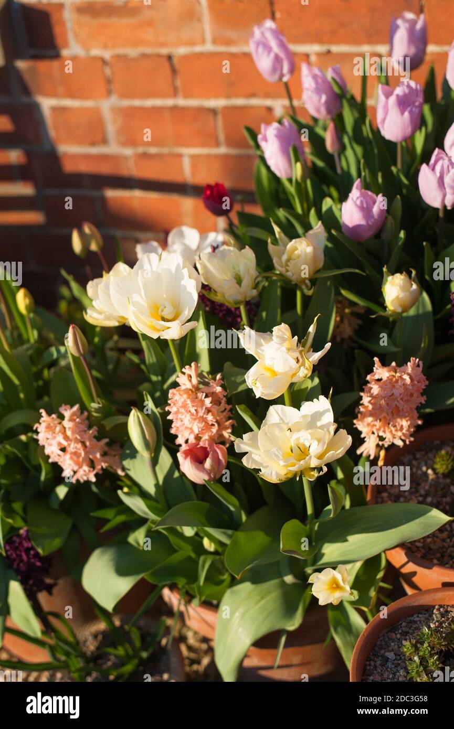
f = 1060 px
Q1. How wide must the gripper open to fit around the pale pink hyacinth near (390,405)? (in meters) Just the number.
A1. 0.07

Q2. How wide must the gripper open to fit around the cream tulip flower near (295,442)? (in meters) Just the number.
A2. 0.11

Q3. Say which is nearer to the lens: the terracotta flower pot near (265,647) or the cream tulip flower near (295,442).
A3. cream tulip flower

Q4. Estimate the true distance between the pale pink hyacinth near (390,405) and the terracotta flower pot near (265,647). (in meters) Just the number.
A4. 0.38

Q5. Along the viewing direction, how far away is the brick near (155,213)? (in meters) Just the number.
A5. 2.01

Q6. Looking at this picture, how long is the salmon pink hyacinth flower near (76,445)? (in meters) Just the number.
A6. 0.13

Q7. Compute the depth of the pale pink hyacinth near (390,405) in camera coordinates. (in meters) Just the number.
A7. 1.18

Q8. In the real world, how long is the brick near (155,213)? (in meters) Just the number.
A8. 0.21

